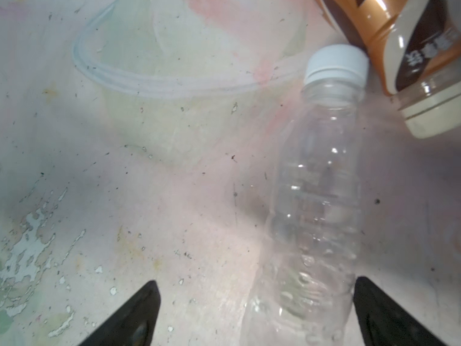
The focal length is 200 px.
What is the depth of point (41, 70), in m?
0.229
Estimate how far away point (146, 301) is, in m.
0.082
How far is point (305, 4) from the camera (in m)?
0.152
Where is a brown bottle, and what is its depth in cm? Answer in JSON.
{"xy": [392, 18], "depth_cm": 9.8}
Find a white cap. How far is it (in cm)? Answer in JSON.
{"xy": [440, 112], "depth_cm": 10.0}
